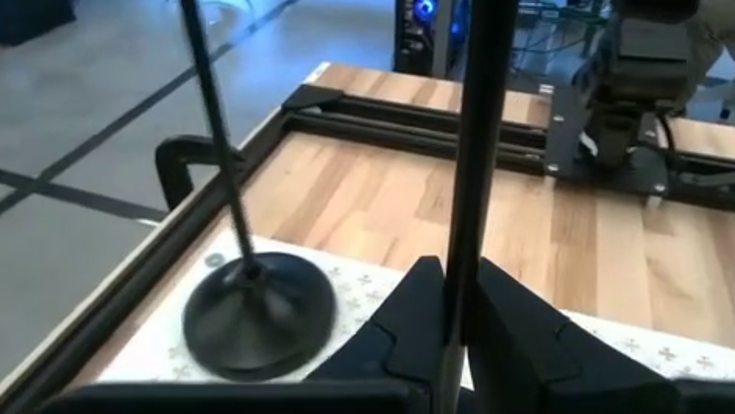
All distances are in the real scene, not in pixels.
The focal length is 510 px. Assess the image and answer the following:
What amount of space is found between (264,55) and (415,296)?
331.0 centimetres

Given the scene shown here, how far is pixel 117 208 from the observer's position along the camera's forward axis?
206.0 cm

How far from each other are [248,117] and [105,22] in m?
1.875

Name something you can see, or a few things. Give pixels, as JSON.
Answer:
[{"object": "black candle stick holder", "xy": [467, 144]}]

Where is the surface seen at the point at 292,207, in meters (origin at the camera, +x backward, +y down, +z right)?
(-0.554, 0.000, -0.079)

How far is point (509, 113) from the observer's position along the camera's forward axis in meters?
0.677

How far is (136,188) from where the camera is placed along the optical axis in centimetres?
216.1

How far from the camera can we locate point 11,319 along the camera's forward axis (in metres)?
1.635

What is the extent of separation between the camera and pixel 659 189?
0.515m

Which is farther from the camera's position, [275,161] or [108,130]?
[108,130]

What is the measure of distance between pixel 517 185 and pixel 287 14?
357.9 cm

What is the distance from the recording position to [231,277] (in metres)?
0.247

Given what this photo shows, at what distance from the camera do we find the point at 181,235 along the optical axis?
0.502m

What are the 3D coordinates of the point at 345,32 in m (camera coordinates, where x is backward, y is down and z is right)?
(-3.485, -1.208, -0.145)

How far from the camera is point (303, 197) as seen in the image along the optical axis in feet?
1.855

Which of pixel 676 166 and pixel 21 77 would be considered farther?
pixel 21 77

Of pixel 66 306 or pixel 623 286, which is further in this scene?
pixel 66 306

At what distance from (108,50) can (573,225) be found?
3484 millimetres
